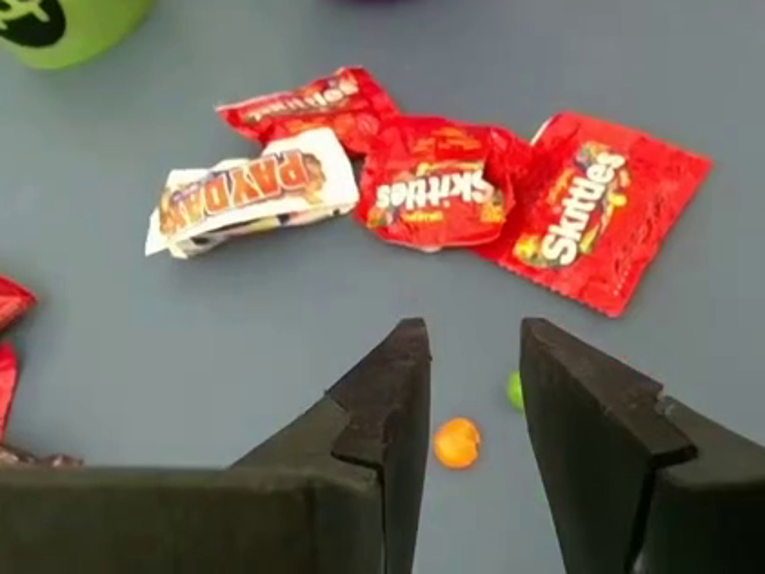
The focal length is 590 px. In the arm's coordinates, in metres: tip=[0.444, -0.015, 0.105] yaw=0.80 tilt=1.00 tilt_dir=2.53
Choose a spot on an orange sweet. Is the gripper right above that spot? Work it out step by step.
Orange sweet: pixel (457, 438)
Going straight down, the gripper lands at: (530, 496)
Gap right in the picture ~ -0.022 m
Gap up in the picture ~ 0.019 m
Picture right, in the arm's axes = (cos(yaw), sin(yaw)) = (cos(0.80), sin(0.80)) = (0.697, 0.717)
Picture up, in the arm's axes = (-sin(yaw), cos(yaw)) = (-0.717, 0.697)
Move = gap right * picture right + gap up * picture up = -0.022 * (0.697, 0.717) + 0.019 * (-0.717, 0.697) = (-0.029, -0.003) m
Goal = tip + move = (0.444, -0.015) + (-0.029, -0.003) = (0.415, -0.018) m
Distance to move = sqrt((-0.029)**2 + (-0.003)**2) = 0.029 m
Lined up (within 0.02 m)? 0.029 >= 0.02, so no
